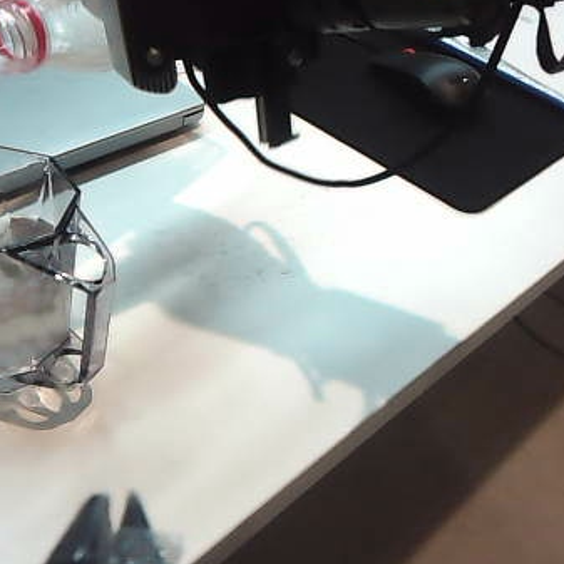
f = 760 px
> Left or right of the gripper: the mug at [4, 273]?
left
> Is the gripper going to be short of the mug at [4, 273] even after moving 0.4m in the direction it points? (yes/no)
No
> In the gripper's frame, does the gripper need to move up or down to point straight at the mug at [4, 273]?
Down
